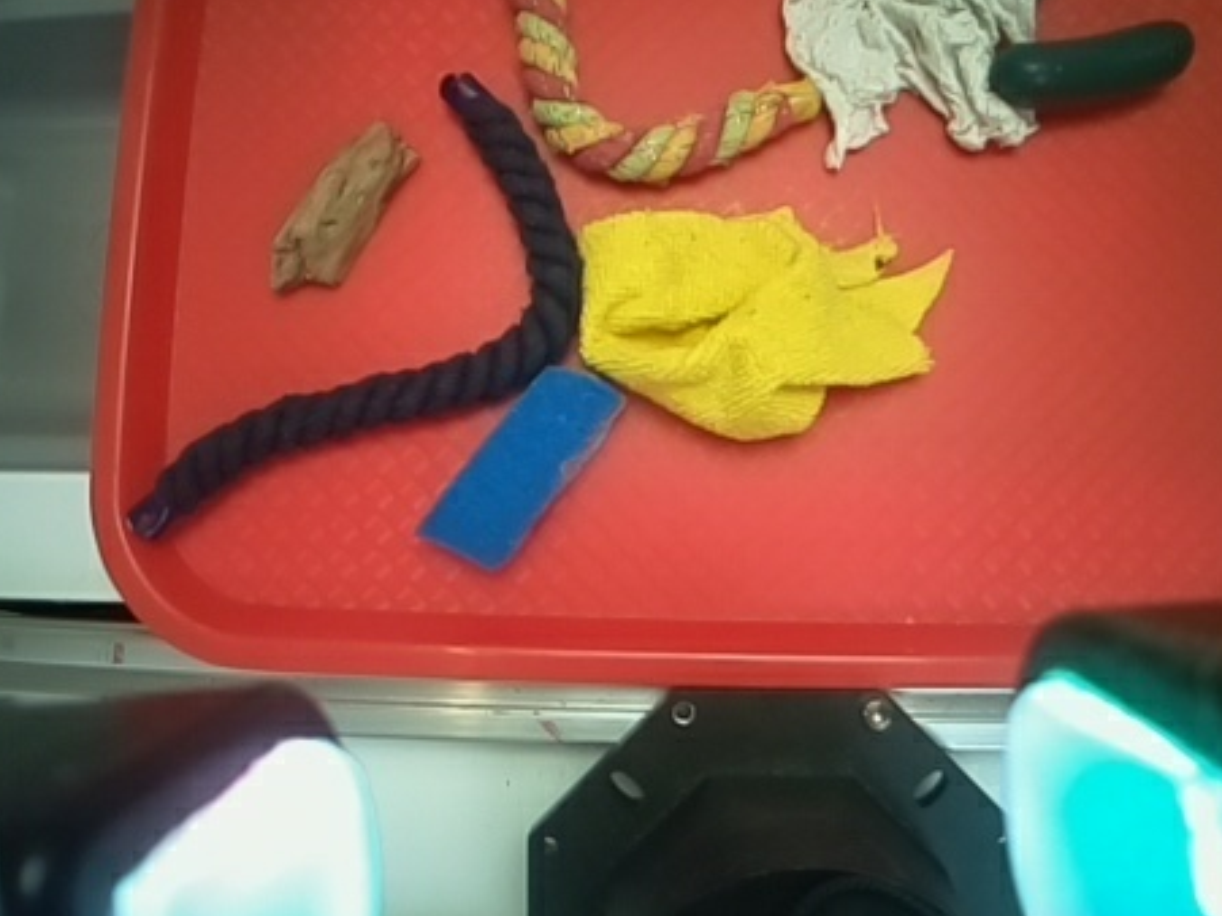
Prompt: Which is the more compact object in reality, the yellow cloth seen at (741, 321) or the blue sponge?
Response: blue sponge

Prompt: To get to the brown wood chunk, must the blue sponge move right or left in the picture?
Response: left

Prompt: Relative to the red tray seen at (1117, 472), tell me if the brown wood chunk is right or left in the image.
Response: left

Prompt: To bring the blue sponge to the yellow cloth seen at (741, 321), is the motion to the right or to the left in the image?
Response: right

